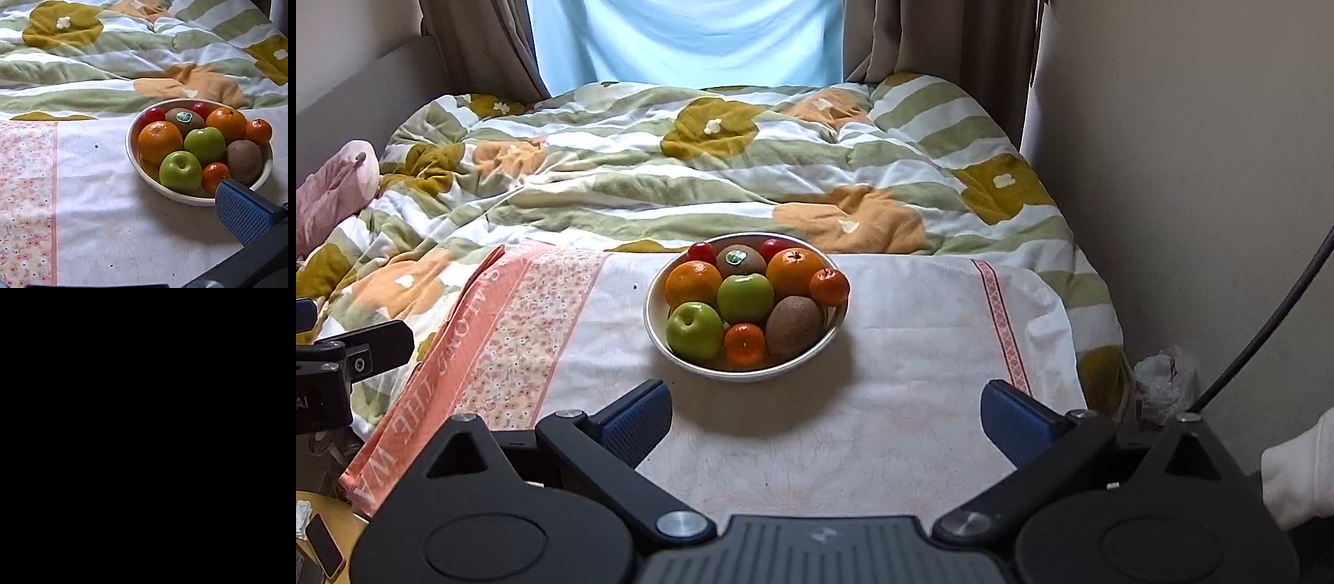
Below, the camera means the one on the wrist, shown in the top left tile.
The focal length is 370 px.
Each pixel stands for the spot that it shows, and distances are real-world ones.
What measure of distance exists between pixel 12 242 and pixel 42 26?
87.3 cm

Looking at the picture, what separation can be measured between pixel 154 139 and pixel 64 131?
150mm

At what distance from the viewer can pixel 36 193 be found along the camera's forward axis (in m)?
0.449

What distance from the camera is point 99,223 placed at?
1.399 feet

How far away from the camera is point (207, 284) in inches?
2.72

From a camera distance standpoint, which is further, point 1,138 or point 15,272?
point 1,138

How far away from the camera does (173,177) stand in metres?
0.429

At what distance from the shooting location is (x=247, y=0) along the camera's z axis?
4.067ft

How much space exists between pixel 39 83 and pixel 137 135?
527mm

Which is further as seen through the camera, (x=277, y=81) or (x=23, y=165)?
(x=277, y=81)

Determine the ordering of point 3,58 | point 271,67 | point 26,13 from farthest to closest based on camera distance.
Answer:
point 26,13 > point 271,67 > point 3,58

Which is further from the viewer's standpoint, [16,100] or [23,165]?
[16,100]

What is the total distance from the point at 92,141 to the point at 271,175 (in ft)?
0.859

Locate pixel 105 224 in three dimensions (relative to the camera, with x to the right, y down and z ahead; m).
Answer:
(-0.043, 0.095, 0.427)

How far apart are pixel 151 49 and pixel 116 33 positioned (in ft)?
0.383

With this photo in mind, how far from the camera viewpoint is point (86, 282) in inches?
14.50

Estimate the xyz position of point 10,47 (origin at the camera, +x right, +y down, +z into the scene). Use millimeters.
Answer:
(-401, -288, 1030)

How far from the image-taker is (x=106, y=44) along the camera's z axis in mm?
1025

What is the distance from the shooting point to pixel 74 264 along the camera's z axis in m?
0.382

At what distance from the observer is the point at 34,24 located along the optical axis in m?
1.104

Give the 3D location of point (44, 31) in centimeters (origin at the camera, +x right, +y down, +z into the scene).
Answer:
(-30.9, -35.0, 108.3)

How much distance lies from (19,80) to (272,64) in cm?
74.6

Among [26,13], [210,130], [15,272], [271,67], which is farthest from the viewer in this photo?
[26,13]
